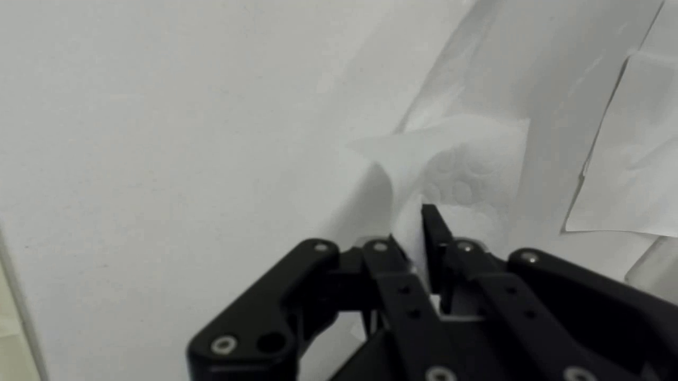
The distance from the camera to the white counter near (185,132) comes out to 17.4 cm.
The distance separating the white counter near (185,132) and the thin white paper sheet near (487,142) is roughly 13.5 cm.
From the viewpoint of this photo, the thin white paper sheet near (487,142) is 17.2 cm away.
